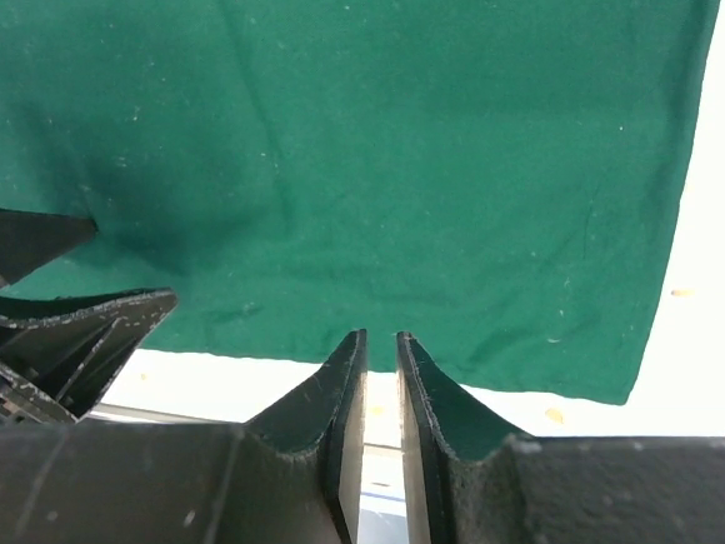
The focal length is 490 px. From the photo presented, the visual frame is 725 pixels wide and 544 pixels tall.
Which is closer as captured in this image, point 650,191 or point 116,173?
point 650,191

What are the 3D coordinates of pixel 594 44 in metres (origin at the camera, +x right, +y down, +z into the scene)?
(0.084, -0.083, 0.175)

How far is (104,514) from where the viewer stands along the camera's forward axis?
0.03 m

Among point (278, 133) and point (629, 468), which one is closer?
point (629, 468)

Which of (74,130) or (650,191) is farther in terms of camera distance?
(74,130)

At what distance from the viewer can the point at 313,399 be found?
0.295ft

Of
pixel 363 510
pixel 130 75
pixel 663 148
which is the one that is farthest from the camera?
pixel 363 510

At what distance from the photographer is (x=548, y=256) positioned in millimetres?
234

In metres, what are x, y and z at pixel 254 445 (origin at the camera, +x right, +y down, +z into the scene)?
(-0.009, 0.014, 0.040)

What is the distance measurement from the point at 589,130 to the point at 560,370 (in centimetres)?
13.8

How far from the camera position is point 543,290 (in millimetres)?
246

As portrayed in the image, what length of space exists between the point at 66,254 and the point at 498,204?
294 mm

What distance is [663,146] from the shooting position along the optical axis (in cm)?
18.7

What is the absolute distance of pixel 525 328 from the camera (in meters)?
0.26

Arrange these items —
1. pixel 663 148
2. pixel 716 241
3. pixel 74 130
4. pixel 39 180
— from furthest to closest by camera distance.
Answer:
pixel 39 180 > pixel 74 130 > pixel 716 241 > pixel 663 148

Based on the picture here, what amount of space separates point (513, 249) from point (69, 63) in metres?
0.24

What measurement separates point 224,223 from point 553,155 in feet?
0.59

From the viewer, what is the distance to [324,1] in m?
0.20

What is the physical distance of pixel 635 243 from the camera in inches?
8.43

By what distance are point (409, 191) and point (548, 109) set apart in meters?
0.07

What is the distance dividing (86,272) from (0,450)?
36.4cm

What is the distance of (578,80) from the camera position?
0.603ft

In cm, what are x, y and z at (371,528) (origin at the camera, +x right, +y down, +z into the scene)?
(1.0, 25.9, 49.0)
